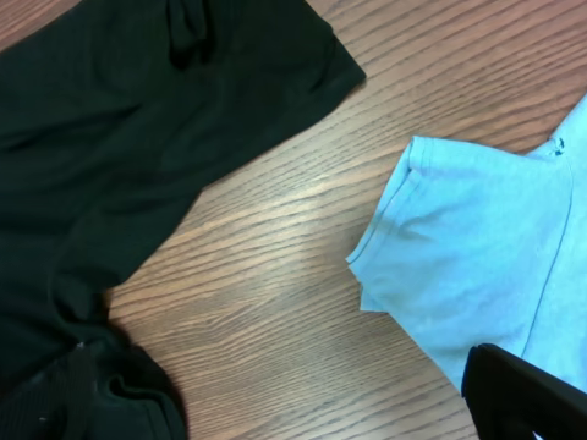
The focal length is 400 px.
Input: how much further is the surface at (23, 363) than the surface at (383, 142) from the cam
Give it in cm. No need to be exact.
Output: Approx. 5 centimeters.
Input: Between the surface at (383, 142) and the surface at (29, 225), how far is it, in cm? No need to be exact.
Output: Approx. 30 centimeters.
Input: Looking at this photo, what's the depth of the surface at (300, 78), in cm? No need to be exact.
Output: Approx. 30 centimeters.
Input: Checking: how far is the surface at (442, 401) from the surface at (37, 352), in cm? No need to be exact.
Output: Approx. 34 centimeters.
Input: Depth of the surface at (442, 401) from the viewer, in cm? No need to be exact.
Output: Approx. 30 centimeters.
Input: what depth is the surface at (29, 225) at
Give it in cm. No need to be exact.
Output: Approx. 33 centimeters.
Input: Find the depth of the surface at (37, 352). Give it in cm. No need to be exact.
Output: Approx. 34 centimeters.
